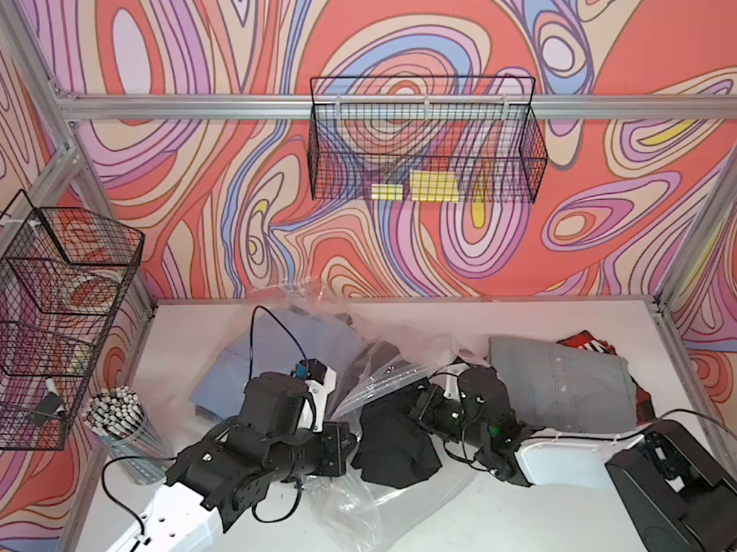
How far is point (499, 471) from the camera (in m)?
0.726
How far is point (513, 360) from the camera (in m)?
1.044
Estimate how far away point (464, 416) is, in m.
0.771
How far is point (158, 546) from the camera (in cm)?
47.0
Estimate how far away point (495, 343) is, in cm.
108.2
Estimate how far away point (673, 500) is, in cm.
50.7
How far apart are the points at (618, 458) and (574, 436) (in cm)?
10.0
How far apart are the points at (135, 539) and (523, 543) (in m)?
0.632
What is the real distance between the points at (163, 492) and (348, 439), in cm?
28.9
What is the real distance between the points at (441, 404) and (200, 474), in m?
0.420
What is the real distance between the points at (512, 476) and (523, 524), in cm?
22.4
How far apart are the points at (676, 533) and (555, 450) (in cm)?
16.8
